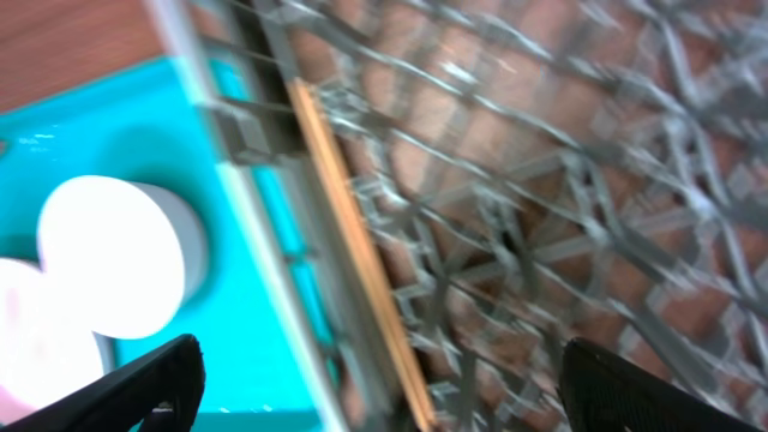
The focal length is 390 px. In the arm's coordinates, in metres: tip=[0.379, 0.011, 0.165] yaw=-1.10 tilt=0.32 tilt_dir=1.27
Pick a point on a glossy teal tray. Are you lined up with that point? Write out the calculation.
Glossy teal tray: pixel (118, 130)
Spot straight below the gripper: (440, 219)
Error right in the image ≈ -0.263 m
Error up in the image ≈ 0.055 m
Image right, in the arm's axes = (cos(yaw), sin(yaw)) = (cos(-1.10), sin(-1.10)) = (0.454, -0.891)
Image up, in the arm's axes = (-sin(yaw), cos(yaw)) = (0.891, 0.454)
Move = error right · image right + error up · image up = -0.263 · (0.454, -0.891) + 0.055 · (0.891, 0.454) = (-0.070, 0.259) m
New position = tip + move = (0.379, 0.011) + (-0.070, 0.259) = (0.309, 0.270) m
Length of the move = √((-0.070)² + 0.259²) = 0.268 m
Lined up (within 0.02 m)? 0.268 ≥ 0.02, so no
